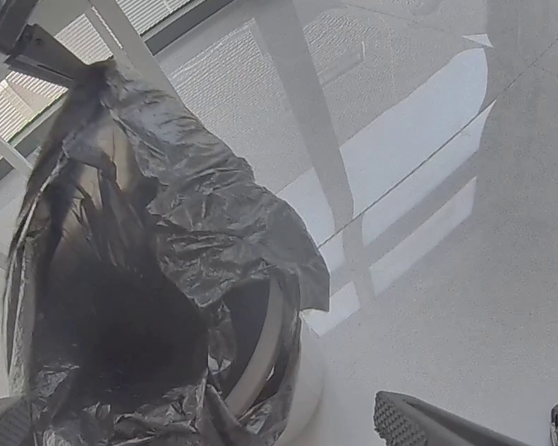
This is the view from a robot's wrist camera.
| camera range to the point at 161,49 | 1043 millimeters. |
| camera range to the point at 309,406 | 369 millimeters. |
| camera range to the point at 319,324 | 426 millimeters. |
| camera range to the point at 317,335 | 419 millimeters. |
